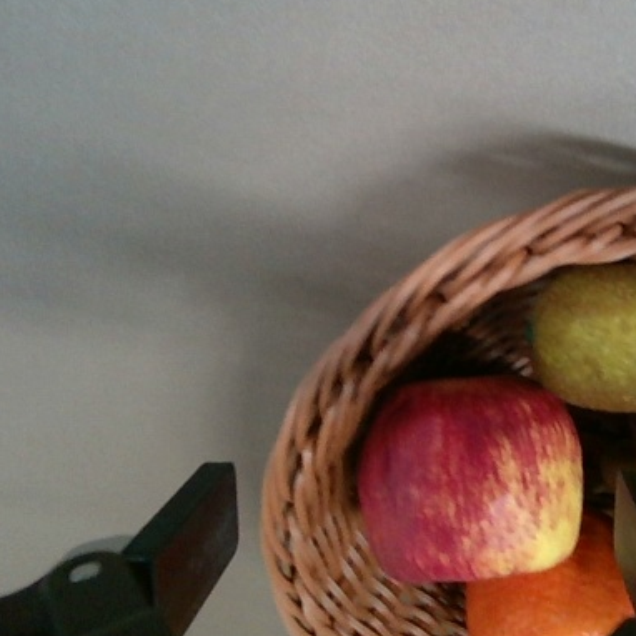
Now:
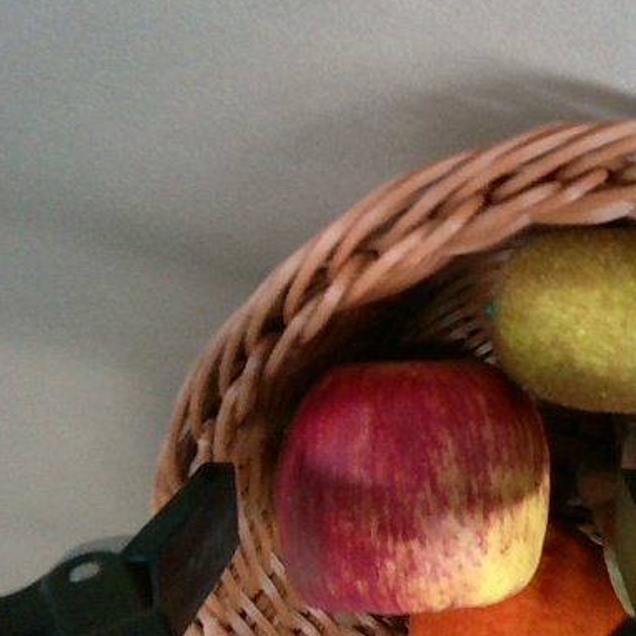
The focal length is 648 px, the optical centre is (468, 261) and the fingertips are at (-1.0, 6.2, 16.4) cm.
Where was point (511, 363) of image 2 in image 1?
[548, 376]
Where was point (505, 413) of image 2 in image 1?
[546, 417]
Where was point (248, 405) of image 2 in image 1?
[344, 421]
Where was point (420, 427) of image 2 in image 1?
[482, 431]
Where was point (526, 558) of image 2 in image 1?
[569, 532]
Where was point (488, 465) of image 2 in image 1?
[537, 459]
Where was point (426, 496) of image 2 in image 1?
[491, 485]
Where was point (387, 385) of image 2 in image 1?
[451, 399]
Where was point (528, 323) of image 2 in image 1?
[563, 345]
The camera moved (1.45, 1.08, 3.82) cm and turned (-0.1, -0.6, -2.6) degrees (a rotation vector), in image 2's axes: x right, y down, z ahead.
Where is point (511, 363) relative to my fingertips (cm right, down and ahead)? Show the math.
Same point in image 1: (548, 376)
Lens distortion: small
With the camera's turn undone = (548, 376) rotated by (0.1, 0.6, 2.6) degrees = (550, 379)
Shift in x = 550 − 511 = 39 px
Pixels from centre = 550 − 468 = 82 px
Depth = (focal length × move right − pixels from centre × move ahead) / shift = (648 × 1.45 − 82 × 3.82) / 39 = (939.6 − 313.24) / 39 = 626.36 / 39 = 16.1 cm
Right of the camera = (x − centre x) × depth / focal length = (511 − 468) × 16.1 / 648 = 1.1 cm
Down from the camera = (y − centre y) × depth / focal length = (363 − 261) × 16.1 / 648 = 2.5 cm
Offset = (right, down, depth) − fingertips = (1.1, 2.5, 16.1) − (-1.0, 6.2, 16.4) = (2.1, -3.7, -0.3) cm
Between the fingers? no
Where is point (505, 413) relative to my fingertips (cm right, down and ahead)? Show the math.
Same point in image 1: (546, 417)
Lens distortion: small
With the camera's turn undone = (546, 417) rotated by (0.1, 0.6, 2.6) degrees = (546, 420)
Shift in x = 546 − 505 = 41 px
Pixels from centre = 546 − 468 = 78 px
Depth = (focal length × move right − pixels from centre × move ahead) / shift = (648 × 1.45 − 78 × 3.82) / 41 = (939.6 − 297.96) / 41 = 641.64 / 41 = 15.6 cm
Right of the camera = (x − centre x) × depth / focal length = (505 − 468) × 15.6 / 648 = 0.9 cm
Down from the camera = (y − centre y) × depth / focal length = (413 − 261) × 15.6 / 648 = 3.7 cm
Offset = (right, down, depth) − fingertips = (0.9, 3.7, 15.6) − (-1.0, 6.2, 16.4) = (1.9, -2.5, -0.8) cm
Between the fingers? no
